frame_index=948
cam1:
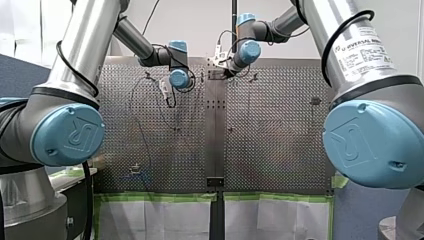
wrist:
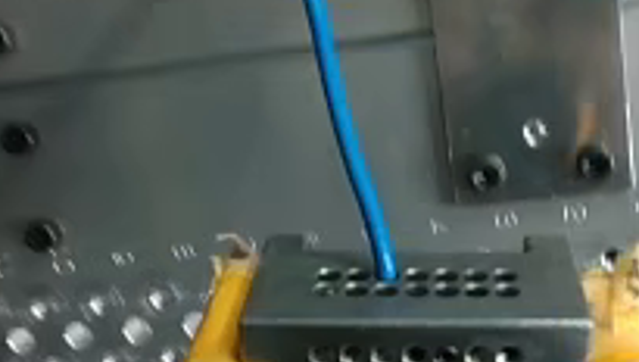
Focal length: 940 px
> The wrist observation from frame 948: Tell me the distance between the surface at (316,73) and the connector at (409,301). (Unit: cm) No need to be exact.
17 cm.
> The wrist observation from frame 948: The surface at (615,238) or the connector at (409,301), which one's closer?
The connector at (409,301).
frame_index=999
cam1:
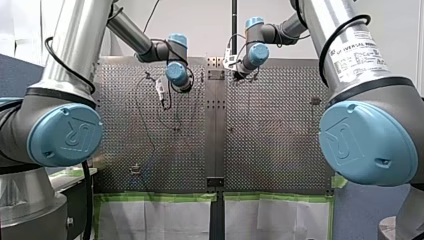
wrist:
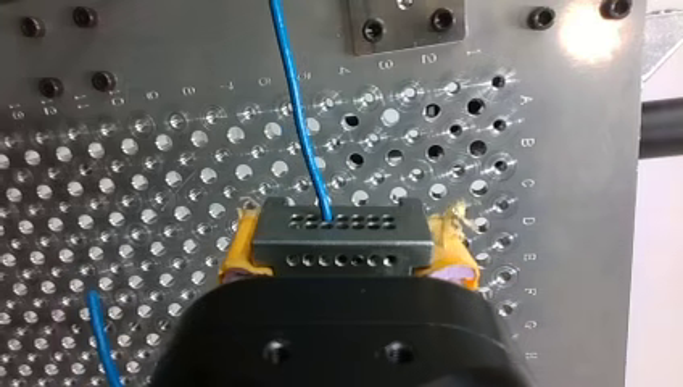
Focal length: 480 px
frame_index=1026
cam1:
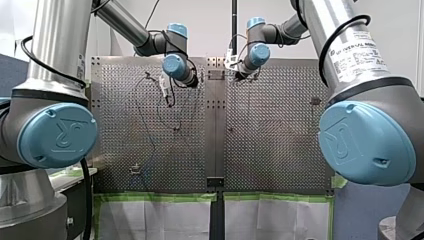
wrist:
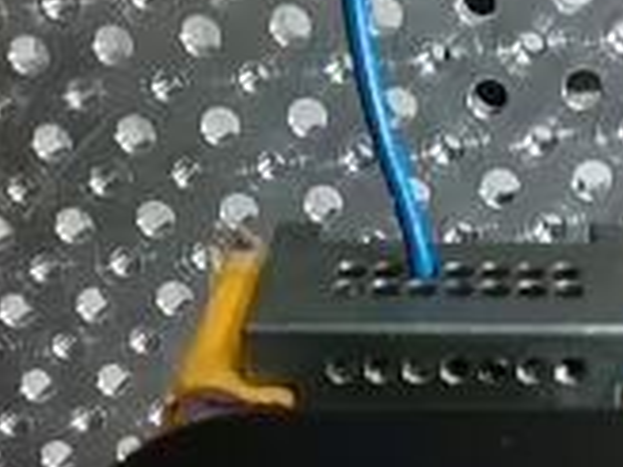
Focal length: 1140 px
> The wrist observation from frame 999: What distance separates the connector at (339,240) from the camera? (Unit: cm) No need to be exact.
11 cm.
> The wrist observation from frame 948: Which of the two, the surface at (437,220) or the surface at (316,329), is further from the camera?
The surface at (437,220).
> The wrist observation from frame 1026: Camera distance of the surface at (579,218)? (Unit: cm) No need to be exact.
26 cm.
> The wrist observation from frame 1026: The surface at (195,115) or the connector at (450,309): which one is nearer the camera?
The connector at (450,309).
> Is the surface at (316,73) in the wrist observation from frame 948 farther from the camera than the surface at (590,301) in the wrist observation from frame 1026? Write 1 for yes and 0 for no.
1
